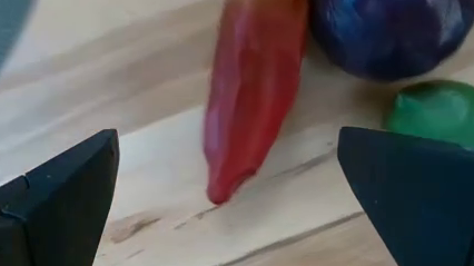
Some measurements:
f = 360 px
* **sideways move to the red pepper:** Right by 1.4 centimetres
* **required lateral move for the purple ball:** Right
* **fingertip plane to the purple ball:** 4.0 centimetres
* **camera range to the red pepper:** 16.0 centimetres
